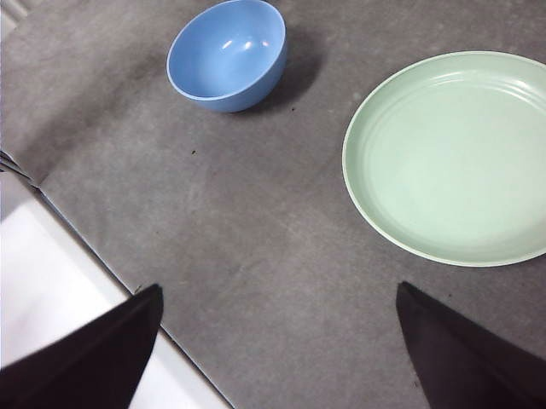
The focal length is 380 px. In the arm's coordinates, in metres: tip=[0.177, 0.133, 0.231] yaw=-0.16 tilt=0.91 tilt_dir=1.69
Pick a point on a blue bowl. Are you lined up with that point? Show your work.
Blue bowl: at (226, 60)
Spot straight below the gripper: (368, 362)
Gap right in the image: about -0.130 m
Gap up in the image: about 0.341 m
Image right, in the arm's axes = (cos(yaw), sin(yaw)) = (cos(-0.16), sin(-0.16)) = (0.987, -0.159)
Image up, in the arm's axes = (-sin(yaw), cos(yaw)) = (0.159, 0.987)
Move = gap right * image right + gap up * image up = -0.130 * (0.987, -0.159) + 0.341 * (0.159, 0.987) = (-0.074, 0.357) m
Target = tip + move = (0.177, 0.133) + (-0.074, 0.357) = (0.103, 0.490) m
Length of the move = sqrt((-0.074)^2 + 0.357^2) = 0.365 m
Lined up (within 0.02 m)? 0.365 >= 0.02, so no
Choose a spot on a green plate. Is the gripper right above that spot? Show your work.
Green plate: at (444, 146)
Spot straight below the gripper: (368, 362)
Gap right in the image: about 0.088 m
Gap up in the image: about 0.176 m
Image right, in the arm's axes = (cos(yaw), sin(yaw)) = (cos(-0.16), sin(-0.16)) = (0.987, -0.159)
Image up, in the arm's axes = (-sin(yaw), cos(yaw)) = (0.159, 0.987)
Move = gap right * image right + gap up * image up = 0.088 * (0.987, -0.159) + 0.176 * (0.159, 0.987) = (0.115, 0.160) m
Target = tip + move = (0.177, 0.133) + (0.115, 0.160) = (0.292, 0.293) m
Length of the move = sqrt(0.115^2 + 0.160^2) = 0.197 m
Lined up (within 0.02 m)? 0.197 >= 0.02, so no
